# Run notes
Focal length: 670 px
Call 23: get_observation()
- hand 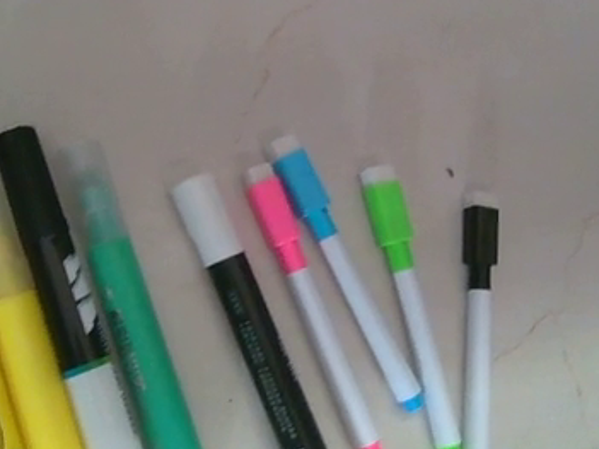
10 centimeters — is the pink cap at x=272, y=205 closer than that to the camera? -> nope
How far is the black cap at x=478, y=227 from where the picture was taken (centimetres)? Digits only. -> 27.6
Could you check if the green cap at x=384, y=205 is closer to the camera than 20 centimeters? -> nope
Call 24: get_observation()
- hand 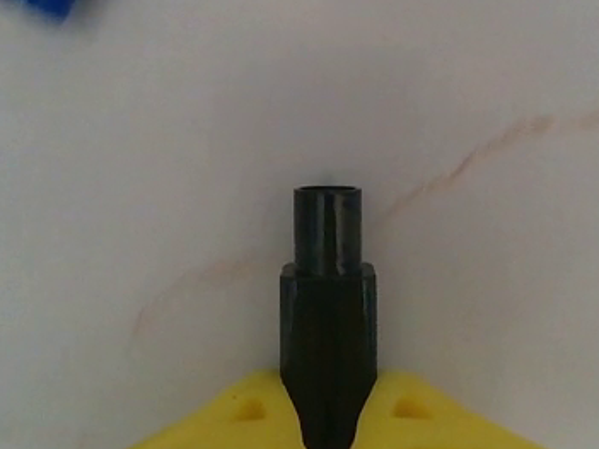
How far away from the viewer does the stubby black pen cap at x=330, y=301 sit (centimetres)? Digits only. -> 8.9
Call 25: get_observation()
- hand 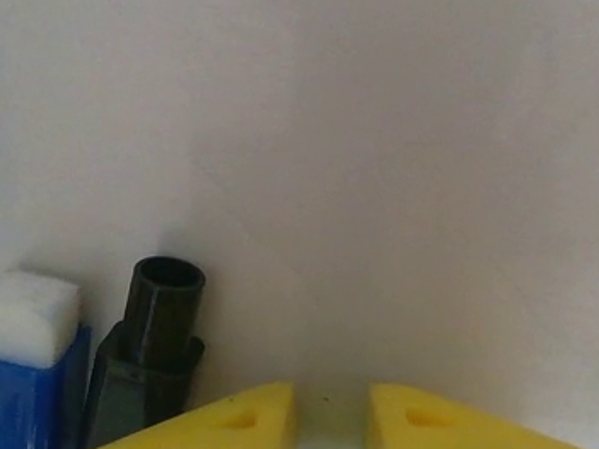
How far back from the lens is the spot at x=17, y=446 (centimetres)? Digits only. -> 8.9
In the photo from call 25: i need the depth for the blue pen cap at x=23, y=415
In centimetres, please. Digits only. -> 8.8
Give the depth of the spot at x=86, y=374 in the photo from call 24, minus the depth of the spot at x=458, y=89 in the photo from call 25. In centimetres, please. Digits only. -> 2.1
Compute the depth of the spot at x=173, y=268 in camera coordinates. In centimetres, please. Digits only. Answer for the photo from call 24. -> 9.7
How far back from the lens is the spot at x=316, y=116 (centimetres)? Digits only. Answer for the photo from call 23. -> 27.1
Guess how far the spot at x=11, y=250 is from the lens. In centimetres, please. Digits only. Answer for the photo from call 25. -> 9.3
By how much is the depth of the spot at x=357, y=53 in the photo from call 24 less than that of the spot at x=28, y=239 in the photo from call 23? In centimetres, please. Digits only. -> 12.4
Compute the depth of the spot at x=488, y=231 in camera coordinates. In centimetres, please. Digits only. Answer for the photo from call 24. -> 9.5
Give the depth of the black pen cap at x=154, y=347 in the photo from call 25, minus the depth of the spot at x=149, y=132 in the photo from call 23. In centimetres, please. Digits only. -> -16.1
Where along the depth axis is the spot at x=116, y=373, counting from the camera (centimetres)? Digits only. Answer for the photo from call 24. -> 9.9
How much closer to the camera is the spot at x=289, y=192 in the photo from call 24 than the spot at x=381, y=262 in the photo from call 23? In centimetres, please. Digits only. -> 17.4
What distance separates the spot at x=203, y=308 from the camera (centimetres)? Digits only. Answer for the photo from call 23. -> 24.3
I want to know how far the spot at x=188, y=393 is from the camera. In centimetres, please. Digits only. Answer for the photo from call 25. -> 9.1
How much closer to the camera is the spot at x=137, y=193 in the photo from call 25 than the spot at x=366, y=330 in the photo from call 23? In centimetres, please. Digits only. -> 16.8
